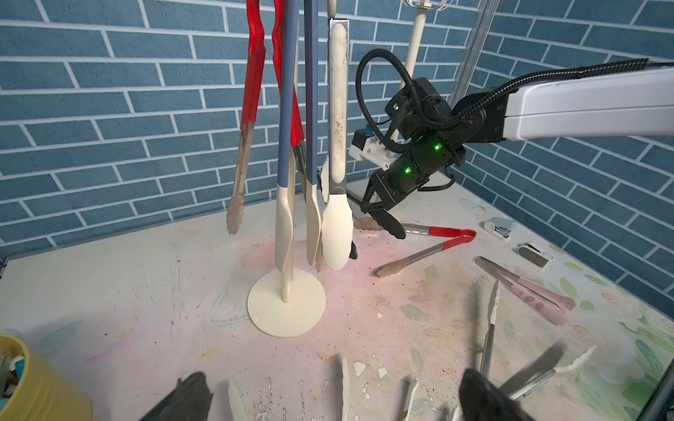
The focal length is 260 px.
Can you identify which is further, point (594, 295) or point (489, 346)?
point (594, 295)

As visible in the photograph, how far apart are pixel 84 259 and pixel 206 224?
21.5 cm

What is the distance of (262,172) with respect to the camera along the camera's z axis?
2.222 ft

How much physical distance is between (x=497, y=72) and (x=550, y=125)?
23.96 inches

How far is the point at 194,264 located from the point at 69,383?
24.2 cm

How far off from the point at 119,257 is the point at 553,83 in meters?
0.715

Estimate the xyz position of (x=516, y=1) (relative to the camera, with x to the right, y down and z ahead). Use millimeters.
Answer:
(468, -509, 716)

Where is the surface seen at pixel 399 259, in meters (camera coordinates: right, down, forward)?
(0.138, 0.103, 0.562)

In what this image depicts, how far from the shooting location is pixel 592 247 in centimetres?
67.0

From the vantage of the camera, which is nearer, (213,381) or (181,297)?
(213,381)

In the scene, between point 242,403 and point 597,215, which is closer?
point 242,403

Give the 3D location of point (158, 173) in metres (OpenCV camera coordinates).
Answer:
(-0.384, -0.074, 0.552)

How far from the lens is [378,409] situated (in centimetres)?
33.8

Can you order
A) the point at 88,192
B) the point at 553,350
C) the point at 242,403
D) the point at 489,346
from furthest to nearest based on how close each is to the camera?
the point at 88,192
the point at 553,350
the point at 489,346
the point at 242,403

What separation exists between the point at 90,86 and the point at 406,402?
0.681m

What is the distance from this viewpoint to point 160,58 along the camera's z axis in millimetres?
462

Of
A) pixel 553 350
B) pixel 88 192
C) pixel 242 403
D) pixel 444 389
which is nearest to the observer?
pixel 242 403

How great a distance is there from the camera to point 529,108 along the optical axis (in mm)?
302

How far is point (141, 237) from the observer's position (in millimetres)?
521

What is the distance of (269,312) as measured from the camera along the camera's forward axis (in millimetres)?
422

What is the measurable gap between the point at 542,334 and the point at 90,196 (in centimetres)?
90.8

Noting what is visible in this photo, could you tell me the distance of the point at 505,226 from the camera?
27.03 inches

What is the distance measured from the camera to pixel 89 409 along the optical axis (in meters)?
0.270
